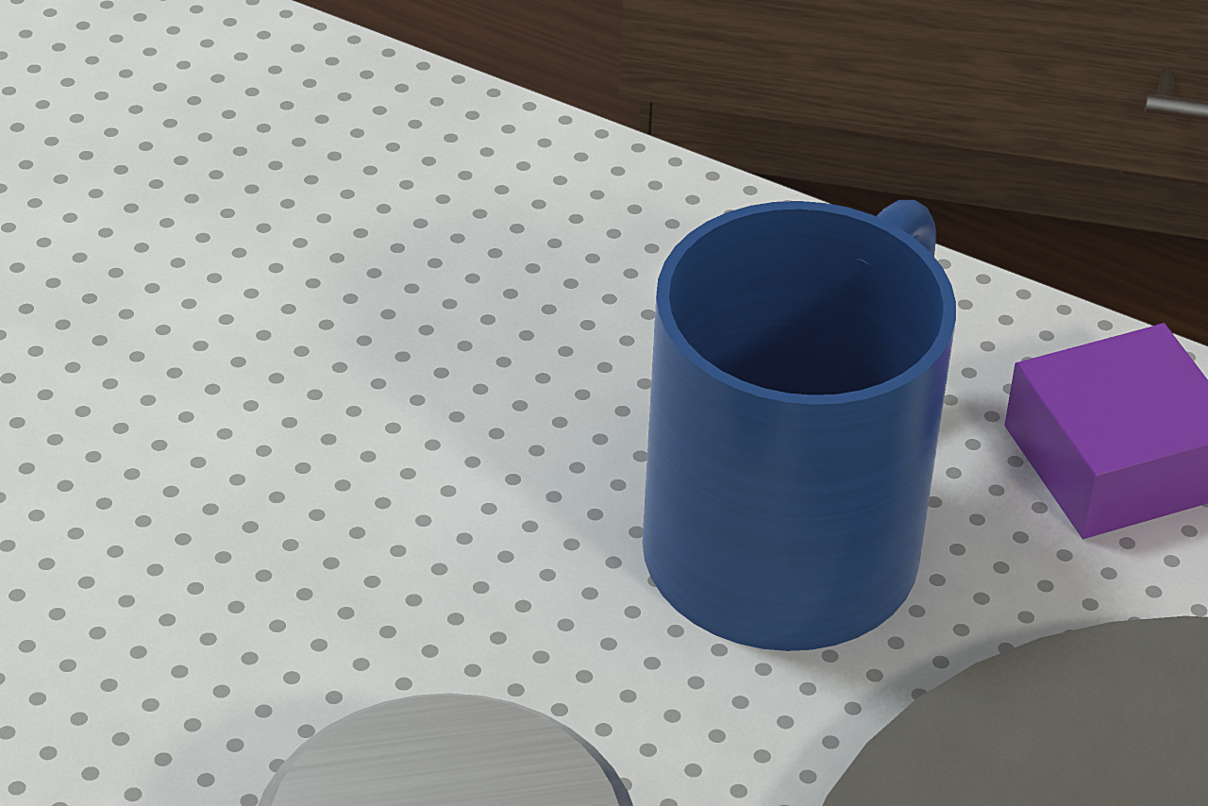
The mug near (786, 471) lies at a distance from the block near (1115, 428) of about 0.110 m.
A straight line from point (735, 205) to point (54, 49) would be 0.209 m long.
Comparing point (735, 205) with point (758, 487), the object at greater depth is point (735, 205).
